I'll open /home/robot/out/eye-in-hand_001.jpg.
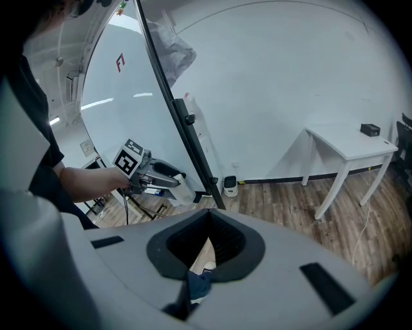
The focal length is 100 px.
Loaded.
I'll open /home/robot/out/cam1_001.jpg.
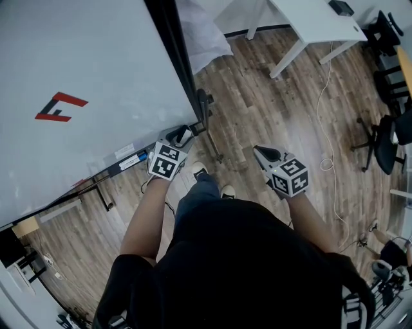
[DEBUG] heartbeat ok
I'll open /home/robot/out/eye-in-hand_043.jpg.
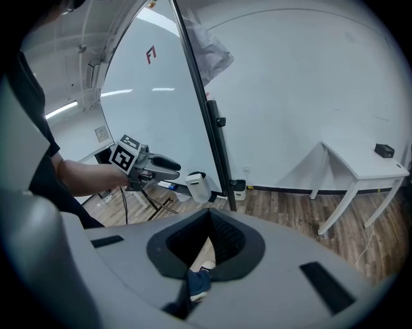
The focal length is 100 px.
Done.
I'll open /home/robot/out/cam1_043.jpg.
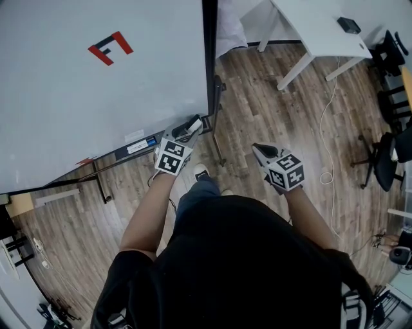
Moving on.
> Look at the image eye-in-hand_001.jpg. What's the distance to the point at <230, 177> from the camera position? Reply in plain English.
Seen from the camera, the point at <230, 177> lies at a depth of 140.3 cm.
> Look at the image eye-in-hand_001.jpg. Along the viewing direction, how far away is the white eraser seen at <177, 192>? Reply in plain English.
The white eraser seen at <177, 192> has a depth from the camera of 32.2 cm.
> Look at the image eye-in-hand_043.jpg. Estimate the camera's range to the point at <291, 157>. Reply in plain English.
Relative to the camera, the point at <291, 157> sits at a depth of 89.9 cm.
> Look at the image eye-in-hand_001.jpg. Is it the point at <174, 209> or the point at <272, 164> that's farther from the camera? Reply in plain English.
When the point at <174, 209> and the point at <272, 164> are compared by camera distance, the farther is the point at <174, 209>.
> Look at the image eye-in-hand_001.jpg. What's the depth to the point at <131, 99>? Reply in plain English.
The range from the camera to the point at <131, 99> is 24.2 cm.
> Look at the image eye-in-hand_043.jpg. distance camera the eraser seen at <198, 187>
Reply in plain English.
The image puts the eraser seen at <198, 187> at a depth of 33.1 cm.
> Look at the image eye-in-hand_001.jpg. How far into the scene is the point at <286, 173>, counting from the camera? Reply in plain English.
The point at <286, 173> lies at roughly 109.8 cm from the camera.
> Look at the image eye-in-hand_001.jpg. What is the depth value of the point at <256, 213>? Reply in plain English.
Measured from the camera, the point at <256, 213> is 100.3 cm away.
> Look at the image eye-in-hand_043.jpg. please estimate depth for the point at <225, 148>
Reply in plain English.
The range from the camera to the point at <225, 148> is 28.0 cm.
